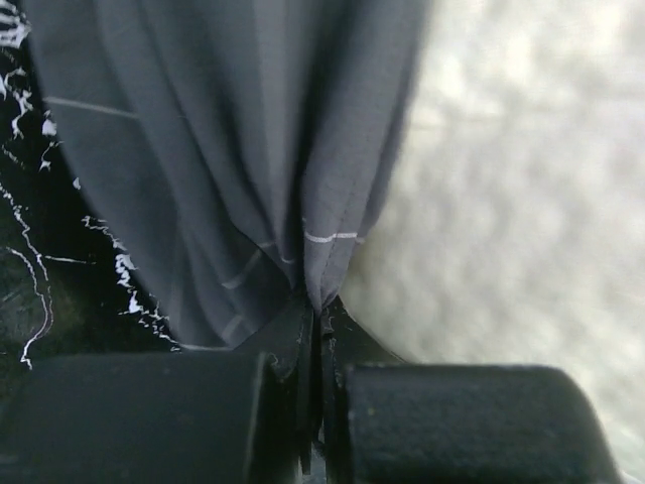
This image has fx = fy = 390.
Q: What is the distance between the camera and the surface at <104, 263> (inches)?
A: 8.2 inches
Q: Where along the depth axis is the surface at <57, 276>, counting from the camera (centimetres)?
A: 19.2 centimetres
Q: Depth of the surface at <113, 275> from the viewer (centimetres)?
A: 20.9 centimetres
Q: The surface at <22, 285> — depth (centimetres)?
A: 18.3 centimetres
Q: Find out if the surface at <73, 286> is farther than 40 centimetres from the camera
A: Nope
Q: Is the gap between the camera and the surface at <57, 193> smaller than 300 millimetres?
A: Yep
